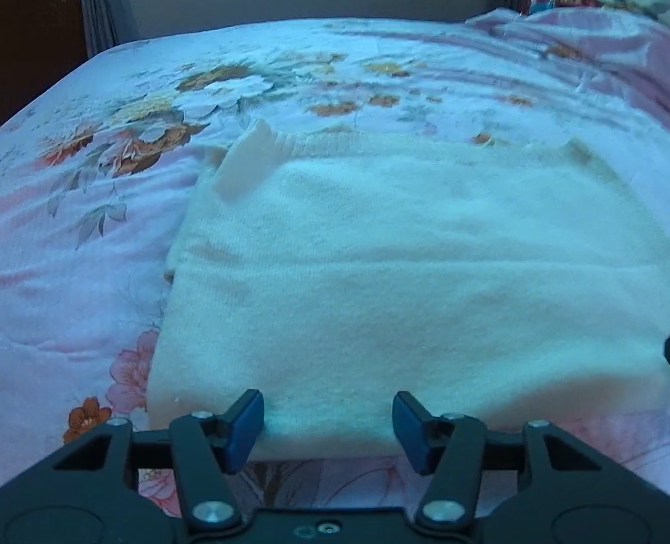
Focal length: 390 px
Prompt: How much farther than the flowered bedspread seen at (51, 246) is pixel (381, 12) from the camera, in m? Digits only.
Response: 1.236

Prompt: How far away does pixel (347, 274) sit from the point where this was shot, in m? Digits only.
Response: 0.222

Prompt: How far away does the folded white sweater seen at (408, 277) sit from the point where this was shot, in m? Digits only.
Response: 0.220

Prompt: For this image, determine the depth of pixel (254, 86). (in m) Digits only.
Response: 0.494

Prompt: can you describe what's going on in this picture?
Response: a pale knit garment lies folded on a bed covered with a floral sheet. the black jaws of a gripper are open at the bottom of the view, close to the garment's near edge.

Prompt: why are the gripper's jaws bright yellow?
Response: they aren't, they're black

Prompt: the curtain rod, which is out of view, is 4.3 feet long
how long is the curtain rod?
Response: 4.3 feet

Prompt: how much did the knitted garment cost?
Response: can't tell from a photo

